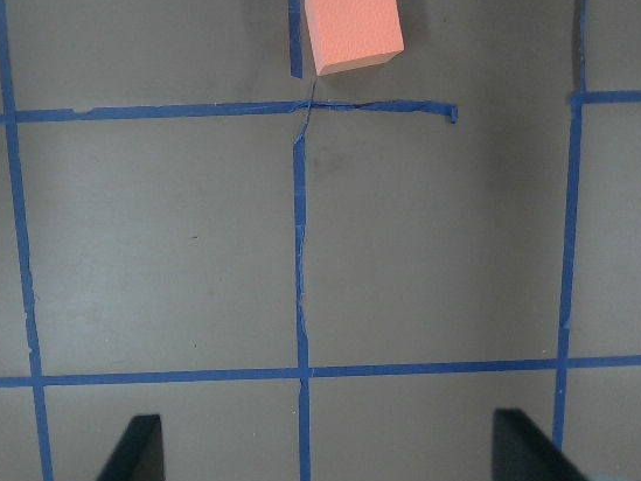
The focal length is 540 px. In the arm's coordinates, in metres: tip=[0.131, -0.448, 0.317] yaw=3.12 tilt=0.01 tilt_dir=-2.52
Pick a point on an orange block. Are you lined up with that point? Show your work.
Orange block: pixel (349, 8)
Going straight down, the gripper lands at: (296, 260)
Offset right in the image: about 0.040 m
Offset up in the image: about 0.191 m
Image right, in the arm's axes = (cos(yaw), sin(yaw)) = (cos(3.12), sin(3.12)) = (-1.000, 0.022)
Image up, in the arm's axes = (-sin(yaw), cos(yaw)) = (-0.022, -1.000)
Move = offset right * image right + offset up * image up = 0.040 * (-1.000, 0.022) + 0.191 * (-0.022, -1.000) = (-0.044, -0.190) m
Goal = tip + move = (0.131, -0.448) + (-0.044, -0.190) = (0.087, -0.638) m
Length of the move = sqrt((-0.044)^2 + (-0.190)^2) = 0.195 m
Lined up (within 0.02 m)? 0.195 >= 0.02, so no
